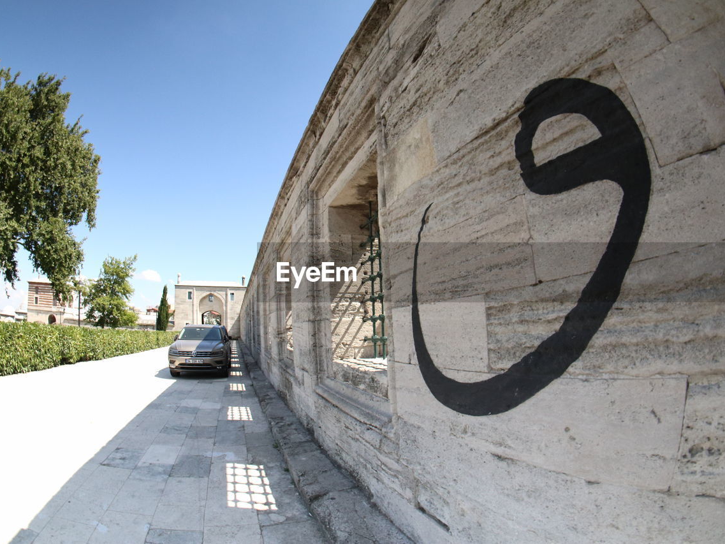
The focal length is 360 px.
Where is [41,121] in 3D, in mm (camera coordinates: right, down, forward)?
(-15888, -7465, 18882)

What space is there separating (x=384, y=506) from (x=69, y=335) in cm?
1386

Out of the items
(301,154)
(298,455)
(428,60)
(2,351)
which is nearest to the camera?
(428,60)

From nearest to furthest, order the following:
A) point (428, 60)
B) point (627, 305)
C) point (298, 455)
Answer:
point (627, 305) < point (428, 60) < point (298, 455)

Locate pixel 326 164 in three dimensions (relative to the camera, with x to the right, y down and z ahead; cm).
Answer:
(-34, -106, 362)

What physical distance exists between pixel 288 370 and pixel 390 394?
352 centimetres

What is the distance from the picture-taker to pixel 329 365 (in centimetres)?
362

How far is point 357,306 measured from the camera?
149 inches

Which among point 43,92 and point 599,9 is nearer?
point 599,9

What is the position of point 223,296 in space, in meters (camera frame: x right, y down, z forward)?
(-17.51, 3.15, 47.15)

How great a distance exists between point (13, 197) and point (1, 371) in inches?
524

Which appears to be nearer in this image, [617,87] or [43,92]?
[617,87]

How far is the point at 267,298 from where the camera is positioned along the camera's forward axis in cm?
869

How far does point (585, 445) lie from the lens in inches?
45.2

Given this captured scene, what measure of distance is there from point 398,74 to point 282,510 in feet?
10.3

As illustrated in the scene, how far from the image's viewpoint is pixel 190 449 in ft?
13.4

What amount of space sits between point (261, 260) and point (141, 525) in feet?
24.8

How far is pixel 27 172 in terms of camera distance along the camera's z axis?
1800 cm

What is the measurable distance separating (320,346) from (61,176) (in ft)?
71.3

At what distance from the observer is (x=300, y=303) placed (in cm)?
434

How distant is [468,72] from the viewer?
1684mm

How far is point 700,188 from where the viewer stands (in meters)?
0.98
